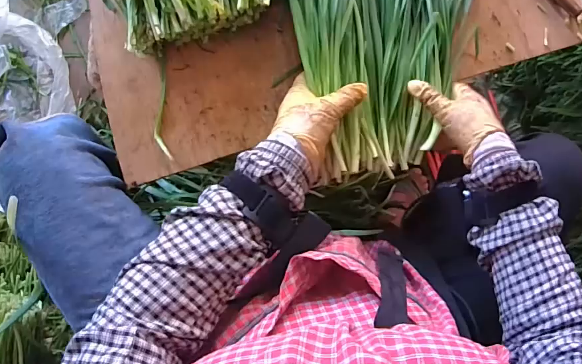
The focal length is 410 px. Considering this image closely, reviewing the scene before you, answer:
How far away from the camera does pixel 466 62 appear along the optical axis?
0.49m

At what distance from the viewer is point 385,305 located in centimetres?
32.9

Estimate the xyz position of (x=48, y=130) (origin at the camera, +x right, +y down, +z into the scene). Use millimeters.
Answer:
(-269, -48, 389)

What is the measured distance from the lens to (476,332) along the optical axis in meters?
0.41

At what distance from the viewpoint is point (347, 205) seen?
28.79 inches

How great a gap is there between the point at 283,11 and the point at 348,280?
33.1cm

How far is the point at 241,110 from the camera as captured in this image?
0.47 meters

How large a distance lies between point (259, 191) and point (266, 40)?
221 millimetres

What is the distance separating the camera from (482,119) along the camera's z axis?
387 millimetres

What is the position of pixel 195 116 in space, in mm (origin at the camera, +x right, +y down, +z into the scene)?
(-114, -76, 471)

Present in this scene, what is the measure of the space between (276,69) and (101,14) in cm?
25.6

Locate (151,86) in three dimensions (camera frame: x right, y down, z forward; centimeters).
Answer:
(-17.3, -11.3, 46.9)

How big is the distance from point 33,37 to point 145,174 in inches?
24.83

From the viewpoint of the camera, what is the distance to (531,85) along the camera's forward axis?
0.86m

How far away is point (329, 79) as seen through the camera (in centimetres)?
42.5

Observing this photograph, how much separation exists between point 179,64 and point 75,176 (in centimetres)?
18.7

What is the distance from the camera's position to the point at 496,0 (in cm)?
51.2

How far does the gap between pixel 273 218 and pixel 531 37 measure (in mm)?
478
